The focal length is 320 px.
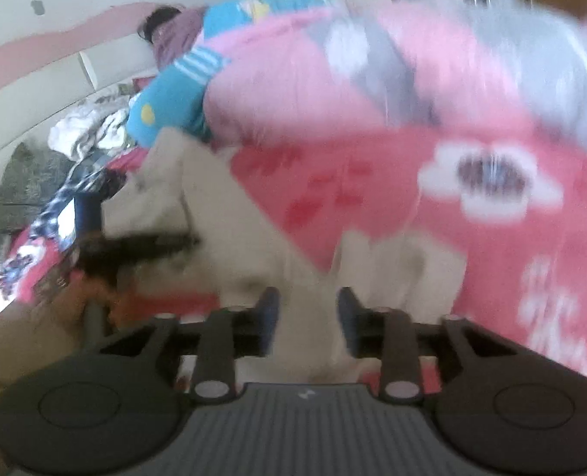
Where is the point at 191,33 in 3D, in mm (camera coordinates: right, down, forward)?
(-410, -795, 1038)

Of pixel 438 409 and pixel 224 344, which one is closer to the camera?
pixel 438 409

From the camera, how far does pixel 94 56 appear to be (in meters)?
0.976

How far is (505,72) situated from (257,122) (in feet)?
1.589

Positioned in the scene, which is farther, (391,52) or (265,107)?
(265,107)

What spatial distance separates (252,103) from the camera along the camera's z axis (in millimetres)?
604

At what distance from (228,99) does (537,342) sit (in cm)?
65.6

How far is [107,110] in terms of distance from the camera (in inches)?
35.34

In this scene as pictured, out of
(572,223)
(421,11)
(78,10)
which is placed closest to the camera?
(572,223)

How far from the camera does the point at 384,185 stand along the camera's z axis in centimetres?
48.8

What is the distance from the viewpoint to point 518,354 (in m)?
0.060

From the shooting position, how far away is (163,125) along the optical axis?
706mm

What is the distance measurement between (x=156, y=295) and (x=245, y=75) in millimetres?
462

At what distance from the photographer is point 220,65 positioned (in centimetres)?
60.2

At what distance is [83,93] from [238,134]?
0.809 m

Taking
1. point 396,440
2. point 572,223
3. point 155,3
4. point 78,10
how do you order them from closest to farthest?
1. point 396,440
2. point 572,223
3. point 78,10
4. point 155,3

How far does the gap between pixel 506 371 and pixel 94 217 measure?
0.355m

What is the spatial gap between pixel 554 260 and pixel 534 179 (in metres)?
0.196

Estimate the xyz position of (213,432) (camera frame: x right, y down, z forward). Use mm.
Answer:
(-14, 34, 47)

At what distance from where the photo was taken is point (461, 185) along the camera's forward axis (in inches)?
17.43

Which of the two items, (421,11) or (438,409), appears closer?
(438,409)

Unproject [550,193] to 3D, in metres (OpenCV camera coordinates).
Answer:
(0.393, -0.063, 0.376)

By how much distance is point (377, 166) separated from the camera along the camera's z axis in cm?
53.5
